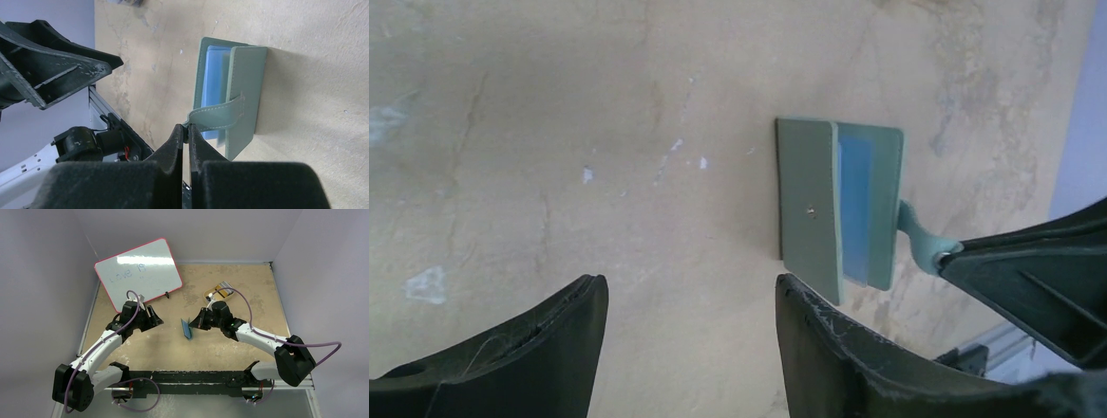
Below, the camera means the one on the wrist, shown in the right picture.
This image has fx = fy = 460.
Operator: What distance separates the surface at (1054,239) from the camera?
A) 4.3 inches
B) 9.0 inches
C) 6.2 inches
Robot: B
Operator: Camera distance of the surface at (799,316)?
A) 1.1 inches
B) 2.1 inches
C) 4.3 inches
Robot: C
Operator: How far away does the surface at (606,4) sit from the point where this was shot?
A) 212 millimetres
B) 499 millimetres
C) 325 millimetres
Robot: A
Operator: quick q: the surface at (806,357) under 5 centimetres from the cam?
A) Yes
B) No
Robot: B
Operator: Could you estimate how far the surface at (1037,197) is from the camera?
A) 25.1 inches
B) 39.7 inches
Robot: A
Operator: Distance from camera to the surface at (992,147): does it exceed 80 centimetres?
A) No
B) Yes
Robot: A
